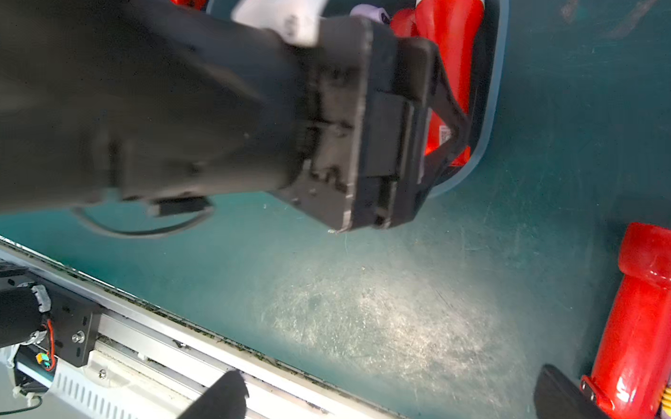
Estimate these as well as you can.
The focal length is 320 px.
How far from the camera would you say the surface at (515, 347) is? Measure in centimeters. 23.3 centimeters.
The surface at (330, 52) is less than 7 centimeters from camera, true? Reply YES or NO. NO.
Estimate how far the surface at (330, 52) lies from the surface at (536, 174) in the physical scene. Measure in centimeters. 20.3 centimeters.
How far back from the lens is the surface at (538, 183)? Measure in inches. 9.1 inches.
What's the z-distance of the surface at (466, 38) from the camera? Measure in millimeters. 209 millimeters.
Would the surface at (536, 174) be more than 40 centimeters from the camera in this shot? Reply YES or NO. NO.
